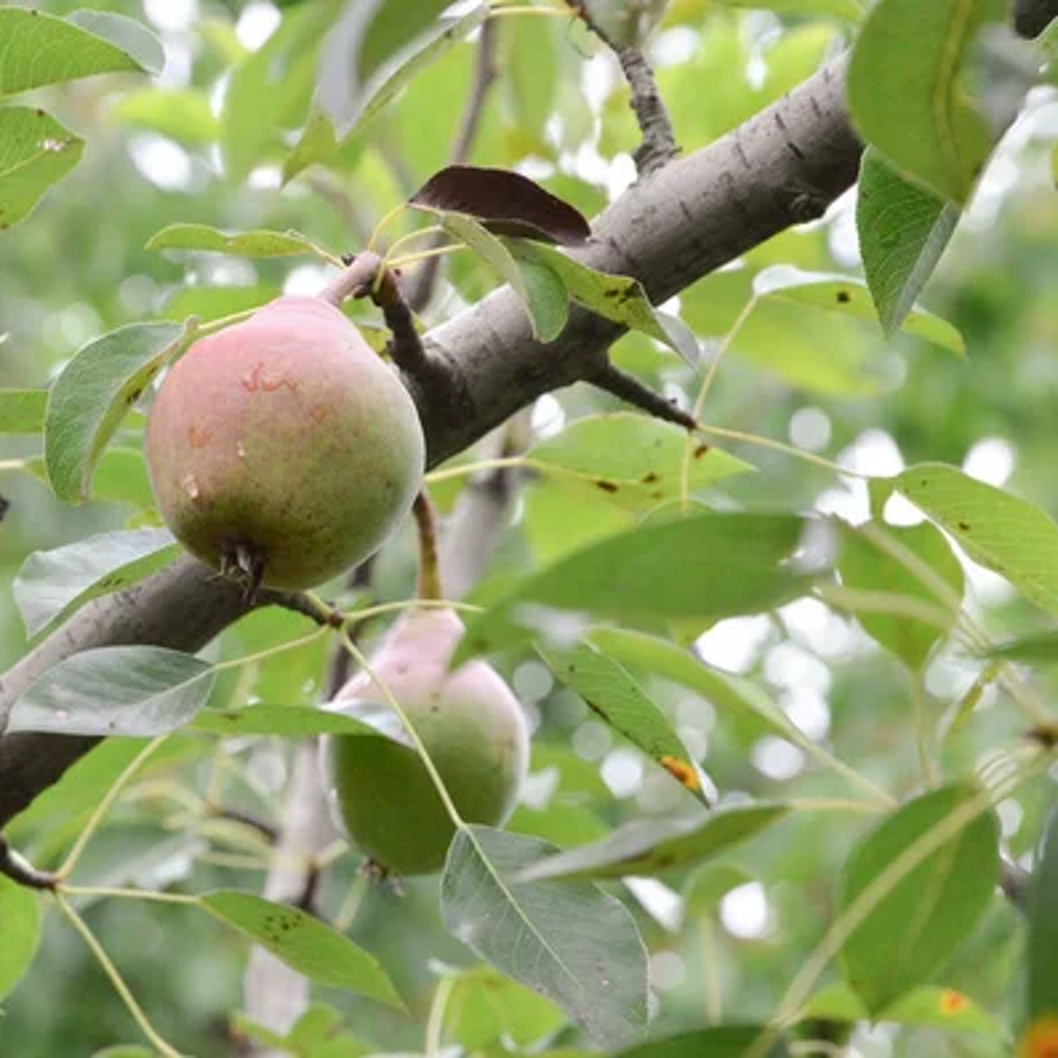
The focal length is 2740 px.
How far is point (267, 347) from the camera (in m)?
0.68
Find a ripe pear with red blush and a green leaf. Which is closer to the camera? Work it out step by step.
Ripe pear with red blush: at (283, 446), depth ≈ 65.9 cm
Green leaf: at (672, 571), depth ≈ 53.6 cm
Compare the depths: 53.6 < 65.9
Closer to the camera: green leaf
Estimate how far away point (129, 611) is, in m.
0.81
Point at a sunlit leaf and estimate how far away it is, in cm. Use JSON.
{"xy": [918, 896], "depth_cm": 57.7}
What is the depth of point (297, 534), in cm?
66.6
